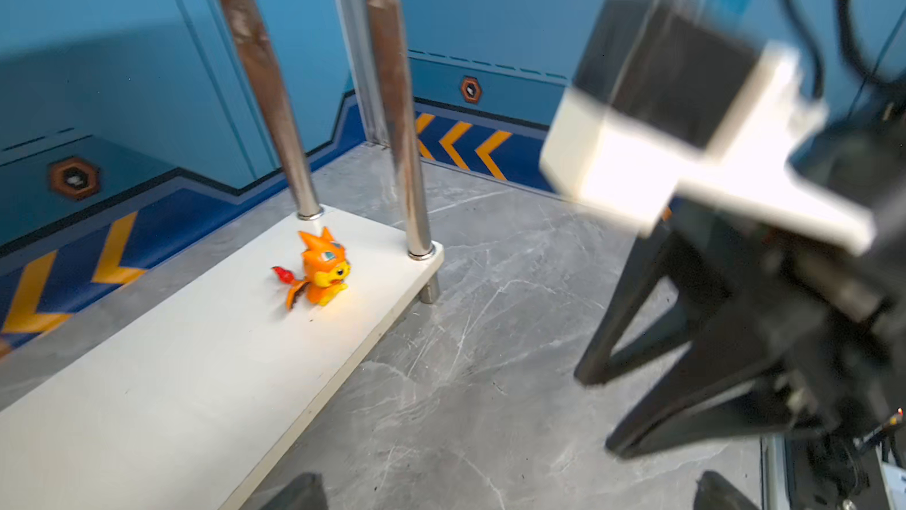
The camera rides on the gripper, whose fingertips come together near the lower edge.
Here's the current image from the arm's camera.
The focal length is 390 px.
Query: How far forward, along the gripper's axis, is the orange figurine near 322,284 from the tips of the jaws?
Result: Approximately 23.8 cm.
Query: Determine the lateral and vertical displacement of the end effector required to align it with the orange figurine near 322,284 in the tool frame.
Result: The sideways and vertical offset from the gripper's axis to the orange figurine near 322,284 is 15.9 cm to the left and 7.2 cm down.
